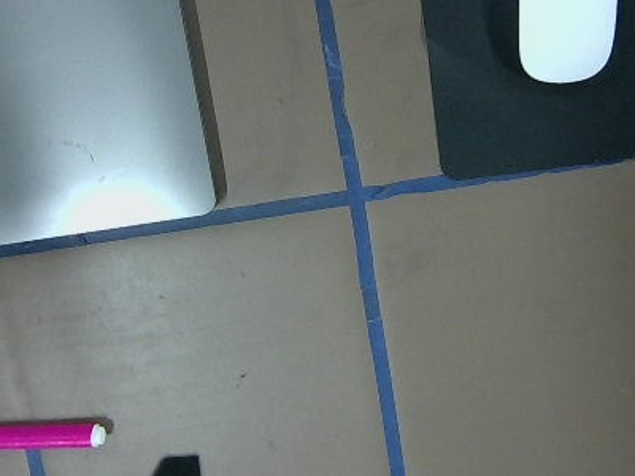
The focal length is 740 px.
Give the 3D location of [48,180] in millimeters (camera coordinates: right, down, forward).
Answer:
(-171, -37, 482)

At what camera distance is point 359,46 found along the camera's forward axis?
0.46m

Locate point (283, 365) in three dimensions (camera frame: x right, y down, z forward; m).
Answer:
(-0.023, 0.086, 0.504)

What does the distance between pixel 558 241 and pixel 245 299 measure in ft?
0.69

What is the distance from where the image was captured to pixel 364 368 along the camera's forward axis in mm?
500

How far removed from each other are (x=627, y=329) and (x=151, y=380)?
1.052 ft

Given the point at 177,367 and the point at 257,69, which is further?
the point at 177,367

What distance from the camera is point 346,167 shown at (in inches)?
18.64

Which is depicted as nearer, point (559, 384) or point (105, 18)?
point (105, 18)

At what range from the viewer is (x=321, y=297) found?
0.49 meters

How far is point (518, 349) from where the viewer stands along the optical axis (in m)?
0.49

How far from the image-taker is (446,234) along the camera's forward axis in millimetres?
477

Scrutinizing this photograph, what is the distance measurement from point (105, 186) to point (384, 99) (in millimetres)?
187

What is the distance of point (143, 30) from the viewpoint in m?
0.46

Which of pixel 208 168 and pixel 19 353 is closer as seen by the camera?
pixel 208 168

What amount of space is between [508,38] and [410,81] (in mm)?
67

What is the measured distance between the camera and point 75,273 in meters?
0.50

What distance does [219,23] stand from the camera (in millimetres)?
461

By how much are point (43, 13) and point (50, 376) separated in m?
0.24

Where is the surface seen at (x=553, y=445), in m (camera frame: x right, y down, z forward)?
(0.161, 0.141, 0.501)

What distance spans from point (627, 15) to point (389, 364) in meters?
0.27
